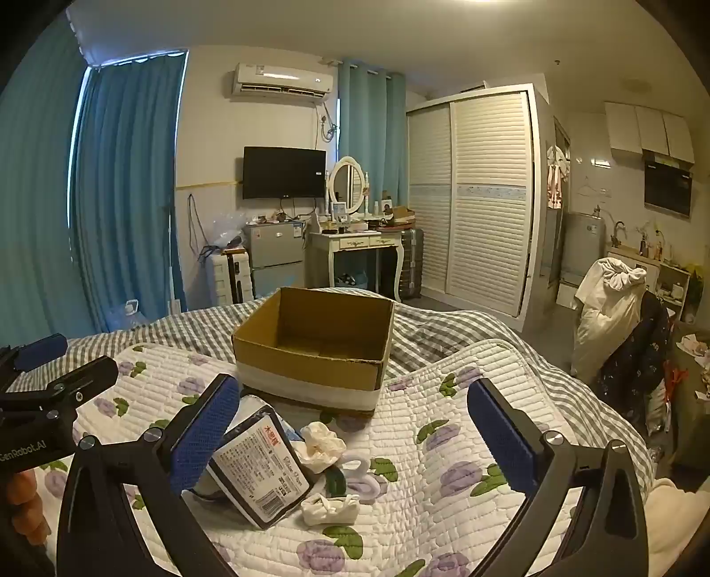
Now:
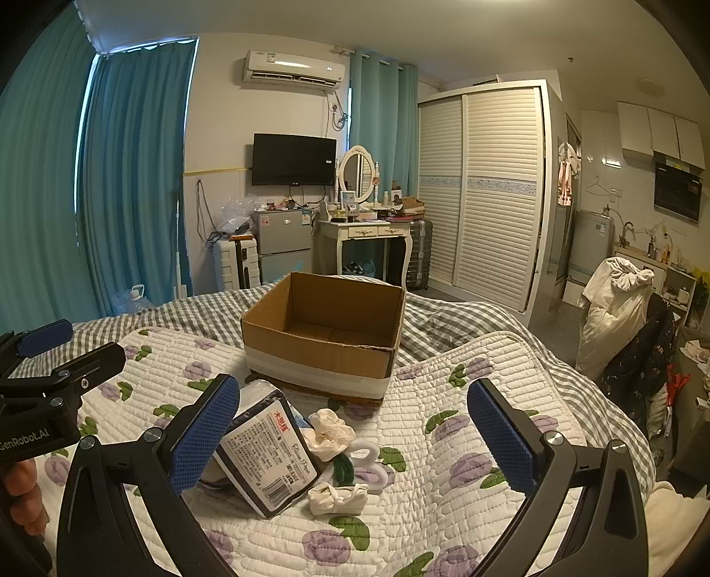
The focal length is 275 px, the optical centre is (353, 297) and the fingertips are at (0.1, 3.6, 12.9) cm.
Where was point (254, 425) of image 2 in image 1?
[245, 439]
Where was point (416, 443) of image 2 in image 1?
[408, 453]
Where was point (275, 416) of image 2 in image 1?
[265, 430]
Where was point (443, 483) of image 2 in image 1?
[434, 492]
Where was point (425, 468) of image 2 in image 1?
[417, 478]
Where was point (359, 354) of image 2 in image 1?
[348, 367]
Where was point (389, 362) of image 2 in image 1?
[378, 374]
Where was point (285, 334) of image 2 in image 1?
[275, 350]
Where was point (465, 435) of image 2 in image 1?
[455, 444]
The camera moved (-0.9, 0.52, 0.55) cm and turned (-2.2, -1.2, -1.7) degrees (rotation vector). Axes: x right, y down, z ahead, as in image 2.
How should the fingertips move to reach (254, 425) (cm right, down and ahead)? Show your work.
Match in image 1: (245, 439)
Lens distortion: too large to triangulate
Depth ≈ 19.9 cm
Right of the camera ≈ -8.2 cm
Down from the camera ≈ 10.6 cm
Offset = (right, down, depth) - fingertips = (-8.2, 10.6, 19.9) - (0.1, 3.6, 12.9) = (-8.3, 7.0, 7.0) cm
Between the fingers? no
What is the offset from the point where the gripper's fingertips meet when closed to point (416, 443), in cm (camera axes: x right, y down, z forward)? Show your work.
Match in image 1: (408, 453)
Lens distortion: too large to triangulate
Depth ≈ 31.1 cm
Right of the camera ≈ 8.1 cm
Down from the camera ≈ 18.7 cm
Offset = (right, down, depth) - fingertips = (8.1, 18.7, 31.1) - (0.1, 3.6, 12.9) = (8.0, 15.1, 18.2) cm
Between the fingers? no
